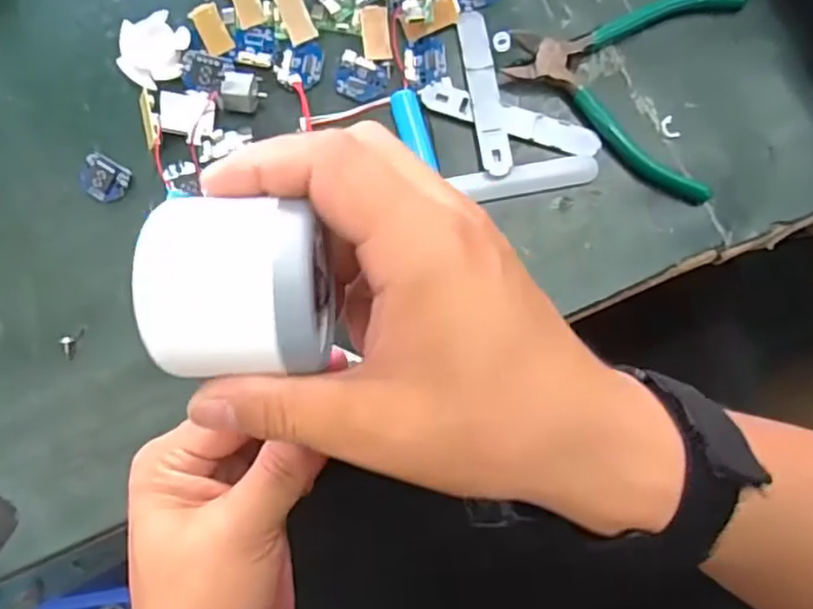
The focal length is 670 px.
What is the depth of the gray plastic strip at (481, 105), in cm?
35.1
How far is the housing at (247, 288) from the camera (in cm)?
21.9
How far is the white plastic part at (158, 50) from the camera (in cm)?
37.6
